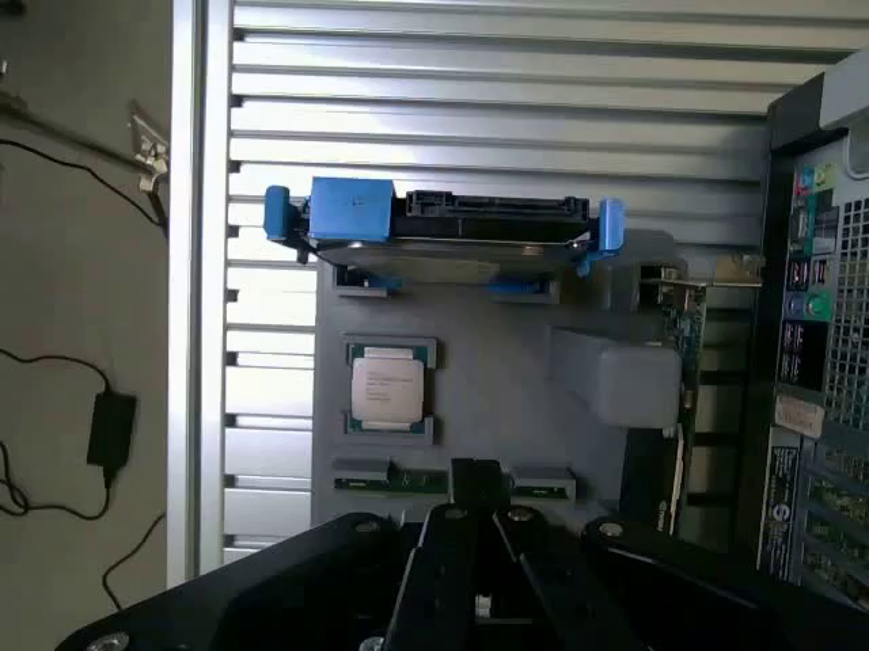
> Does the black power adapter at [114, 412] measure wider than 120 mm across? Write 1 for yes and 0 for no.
0
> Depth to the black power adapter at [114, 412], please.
I'd say 1248 mm.
